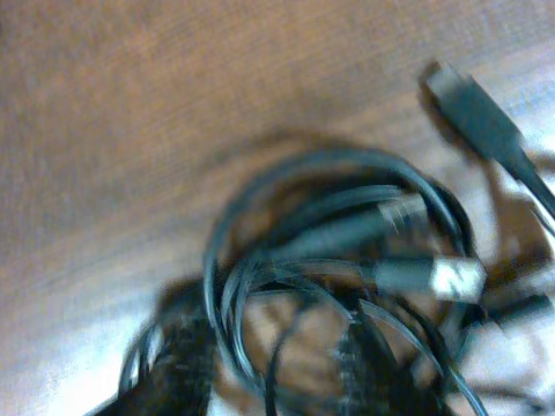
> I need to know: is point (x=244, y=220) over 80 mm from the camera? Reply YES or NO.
YES
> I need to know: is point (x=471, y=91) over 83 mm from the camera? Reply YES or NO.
YES
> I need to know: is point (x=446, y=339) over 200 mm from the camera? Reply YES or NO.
NO
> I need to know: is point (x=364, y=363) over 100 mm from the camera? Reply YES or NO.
NO
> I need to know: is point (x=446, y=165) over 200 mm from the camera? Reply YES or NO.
NO
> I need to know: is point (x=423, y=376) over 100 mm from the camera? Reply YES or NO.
YES
